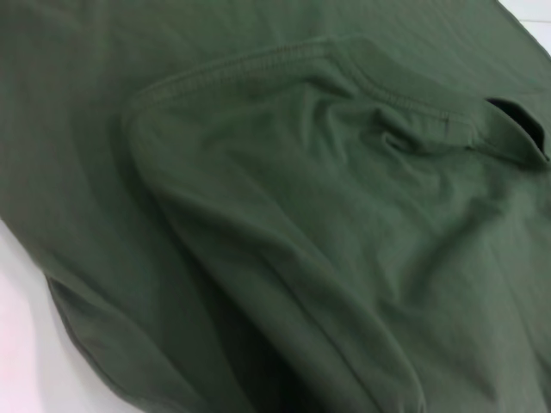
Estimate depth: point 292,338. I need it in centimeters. 22.5
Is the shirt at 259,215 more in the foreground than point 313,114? yes
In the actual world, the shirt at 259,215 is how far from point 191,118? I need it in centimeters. 6.9
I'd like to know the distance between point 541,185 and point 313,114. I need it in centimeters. 18.3
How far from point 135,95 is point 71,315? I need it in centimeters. 12.4
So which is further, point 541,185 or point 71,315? point 541,185
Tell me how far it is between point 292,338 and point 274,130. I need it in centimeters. 12.7
